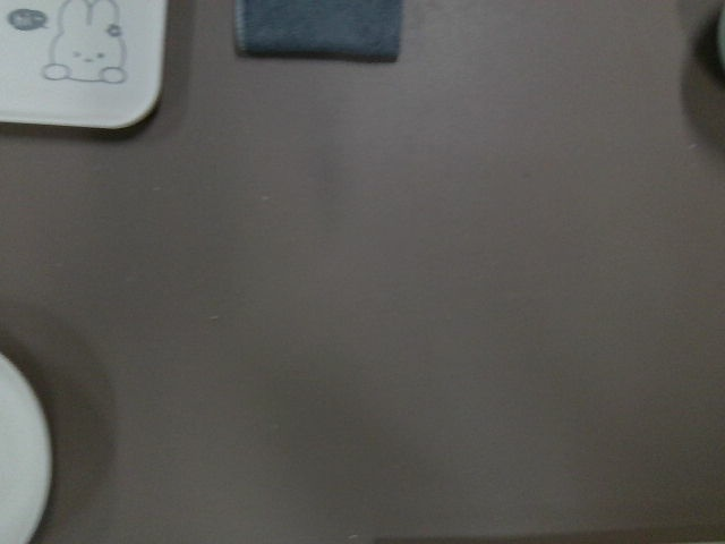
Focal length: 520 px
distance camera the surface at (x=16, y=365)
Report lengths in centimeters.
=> ~38.3 cm
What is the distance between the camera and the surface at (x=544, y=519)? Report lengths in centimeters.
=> ~40.6 cm
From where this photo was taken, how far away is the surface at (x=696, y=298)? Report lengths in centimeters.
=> ~41.1 cm
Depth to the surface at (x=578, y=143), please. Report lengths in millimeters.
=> ~404 mm
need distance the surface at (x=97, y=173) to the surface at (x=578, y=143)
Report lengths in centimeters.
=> ~36.2 cm
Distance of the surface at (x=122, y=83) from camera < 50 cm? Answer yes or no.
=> yes
